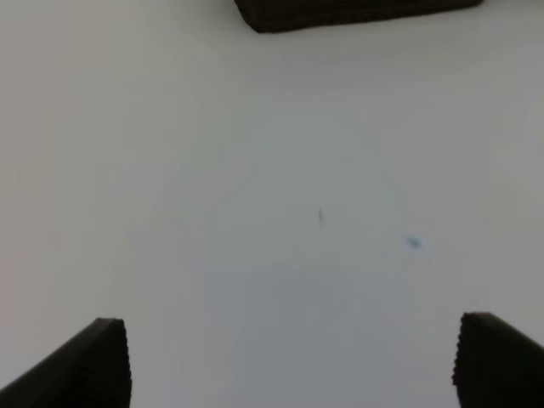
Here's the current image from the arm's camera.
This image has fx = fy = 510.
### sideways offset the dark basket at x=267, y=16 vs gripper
Left 10 millimetres

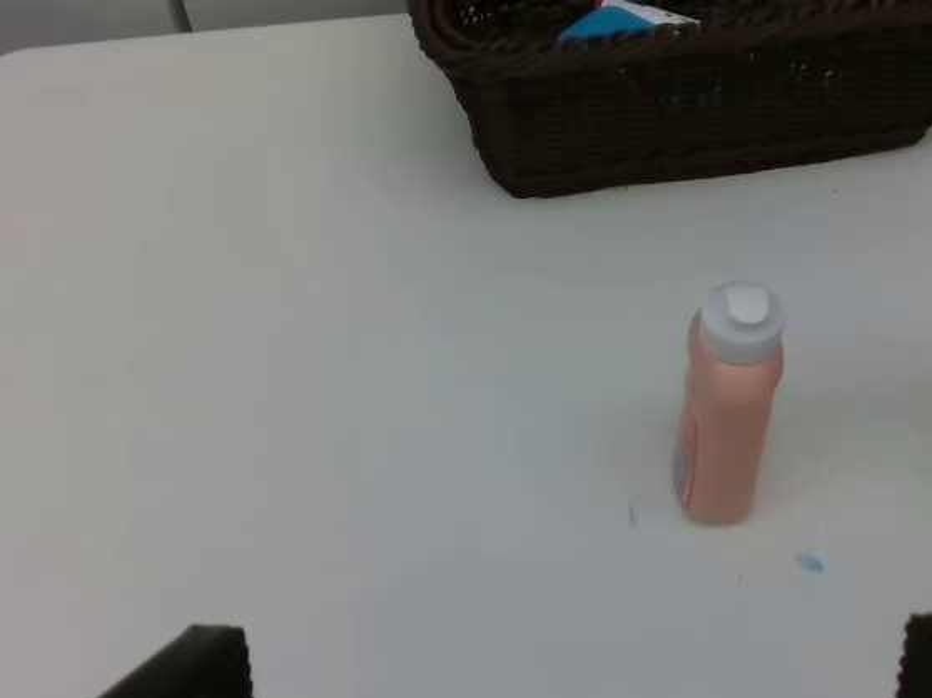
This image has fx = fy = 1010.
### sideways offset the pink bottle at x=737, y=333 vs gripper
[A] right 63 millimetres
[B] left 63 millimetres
[A]

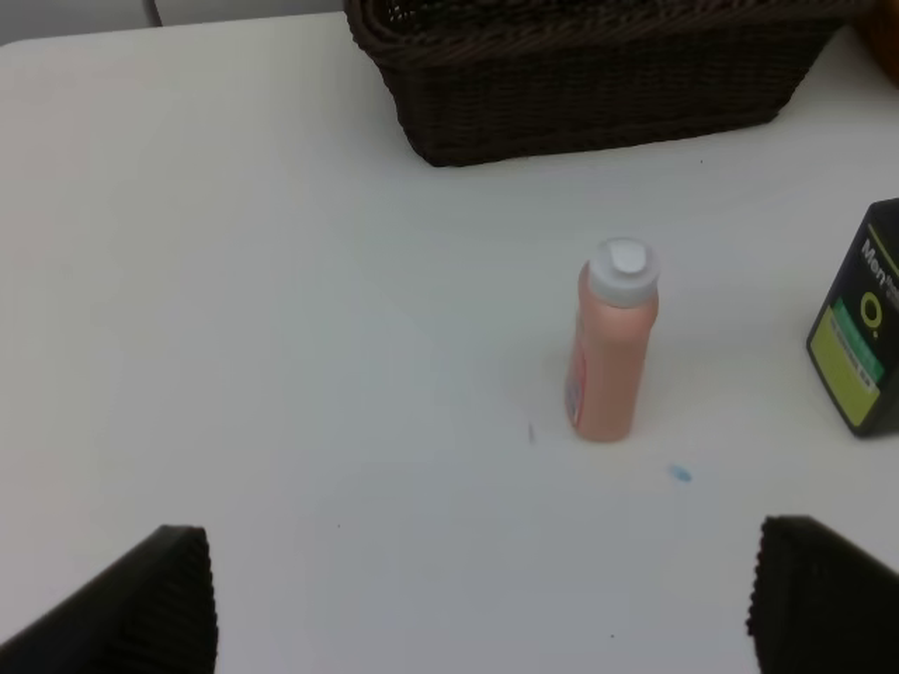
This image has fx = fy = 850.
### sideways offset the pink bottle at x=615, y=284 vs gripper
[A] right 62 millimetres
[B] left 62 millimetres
[A]

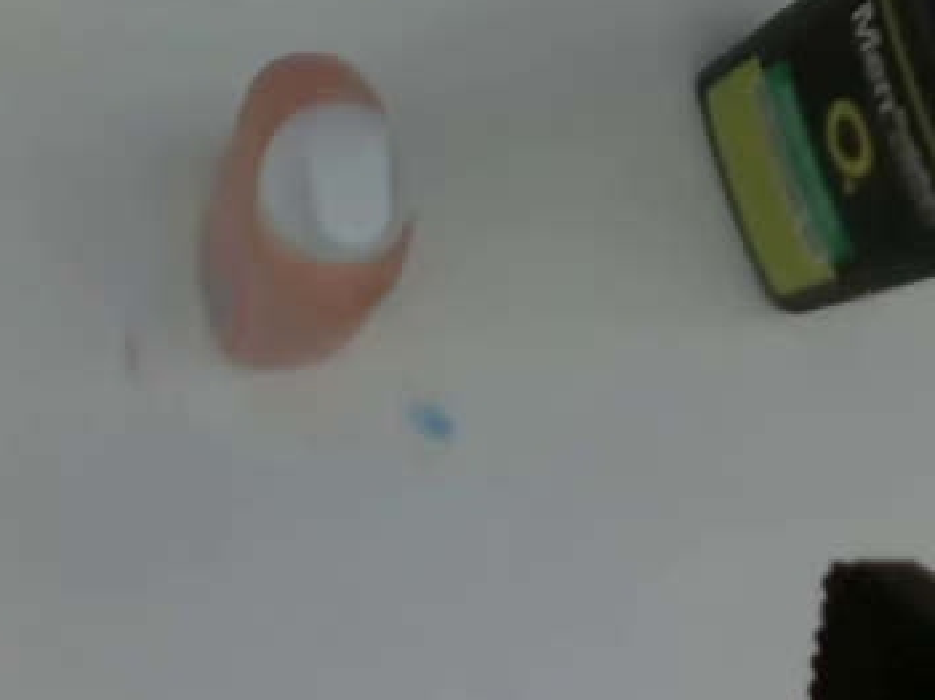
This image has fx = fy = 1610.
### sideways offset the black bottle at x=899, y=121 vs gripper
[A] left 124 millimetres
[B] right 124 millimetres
[B]

